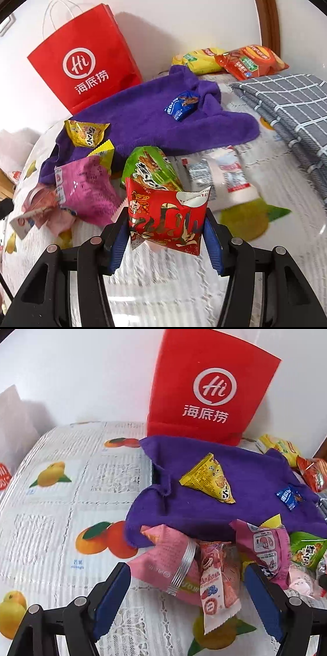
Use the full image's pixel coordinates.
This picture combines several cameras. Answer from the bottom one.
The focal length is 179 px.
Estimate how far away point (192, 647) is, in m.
0.149
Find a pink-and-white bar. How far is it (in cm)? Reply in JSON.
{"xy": [216, 589], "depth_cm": 13.6}
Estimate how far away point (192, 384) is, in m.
0.263
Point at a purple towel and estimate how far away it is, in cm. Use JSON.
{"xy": [248, 484], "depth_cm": 33.9}
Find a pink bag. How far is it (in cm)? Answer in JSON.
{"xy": [167, 565], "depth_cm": 15.1}
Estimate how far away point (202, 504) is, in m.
0.274
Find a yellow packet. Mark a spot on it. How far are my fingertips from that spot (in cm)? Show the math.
Where the fingertips would meet: pixel (187, 564), depth ≈ 13.1 cm
Yellow packet: pixel (208, 479), depth ≈ 26.3 cm
Ahead = object depth - fingertip depth = 26.3 - 13.1 = 13.2 cm
Right of the fingertips ≈ 3.1 cm
Down from the fingertips ≈ -9.4 cm
Total distance = √(ahead² + right² + down²) = √(13.2² + 3.1² + (-9.4)²) = 16.5 cm
